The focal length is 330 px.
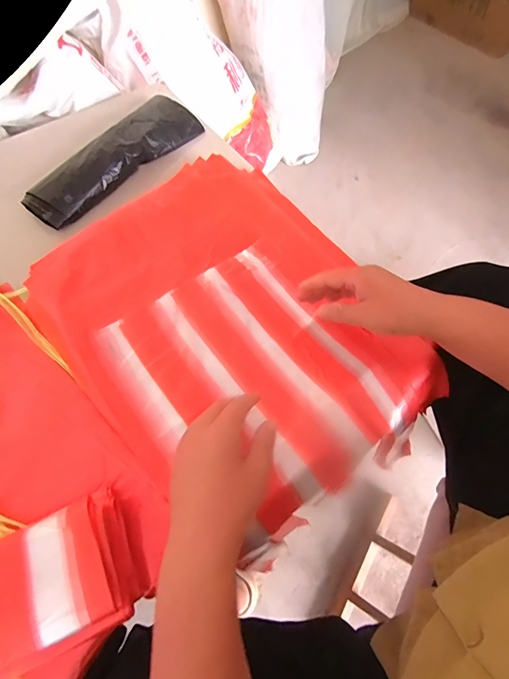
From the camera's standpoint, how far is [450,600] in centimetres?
27.2

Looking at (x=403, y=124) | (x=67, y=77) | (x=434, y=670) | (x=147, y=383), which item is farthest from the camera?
(x=403, y=124)

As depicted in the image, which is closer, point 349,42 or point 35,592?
point 35,592

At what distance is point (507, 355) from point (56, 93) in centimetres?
90.6

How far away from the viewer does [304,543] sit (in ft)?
2.416

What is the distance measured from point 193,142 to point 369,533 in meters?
0.895

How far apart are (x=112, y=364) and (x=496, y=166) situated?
5.912 ft

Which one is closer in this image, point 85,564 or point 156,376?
point 85,564

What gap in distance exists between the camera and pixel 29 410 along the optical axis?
0.419m

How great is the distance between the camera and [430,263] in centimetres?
105.7

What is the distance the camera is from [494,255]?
1.107 metres

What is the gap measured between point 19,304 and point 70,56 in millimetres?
576

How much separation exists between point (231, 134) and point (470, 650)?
1.112m

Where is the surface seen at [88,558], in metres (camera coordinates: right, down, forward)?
(-0.153, 0.202, 0.304)

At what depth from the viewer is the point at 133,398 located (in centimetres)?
39.9

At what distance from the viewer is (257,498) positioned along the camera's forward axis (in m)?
0.282

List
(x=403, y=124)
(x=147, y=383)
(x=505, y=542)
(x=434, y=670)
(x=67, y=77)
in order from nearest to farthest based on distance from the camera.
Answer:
(x=434, y=670)
(x=505, y=542)
(x=147, y=383)
(x=67, y=77)
(x=403, y=124)

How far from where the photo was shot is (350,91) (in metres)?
1.485

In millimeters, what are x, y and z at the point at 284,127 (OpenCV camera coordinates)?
(107, -749, 1163)

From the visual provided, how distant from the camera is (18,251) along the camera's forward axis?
52.2cm

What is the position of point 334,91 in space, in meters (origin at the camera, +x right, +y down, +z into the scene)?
(0.361, -1.120, 1.490)

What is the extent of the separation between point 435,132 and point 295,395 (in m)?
1.575

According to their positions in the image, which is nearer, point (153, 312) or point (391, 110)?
point (153, 312)
